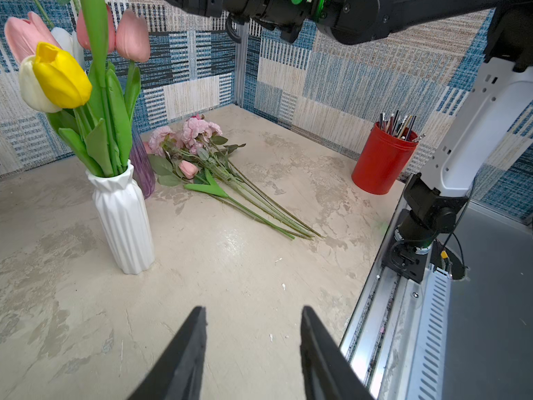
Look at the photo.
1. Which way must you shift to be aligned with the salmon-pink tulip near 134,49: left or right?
left
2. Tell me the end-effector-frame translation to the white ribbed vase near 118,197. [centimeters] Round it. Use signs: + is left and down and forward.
+17, +5, +19
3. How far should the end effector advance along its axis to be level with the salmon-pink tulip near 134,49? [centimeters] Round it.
20
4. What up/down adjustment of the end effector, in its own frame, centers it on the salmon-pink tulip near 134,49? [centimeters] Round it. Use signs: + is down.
-10
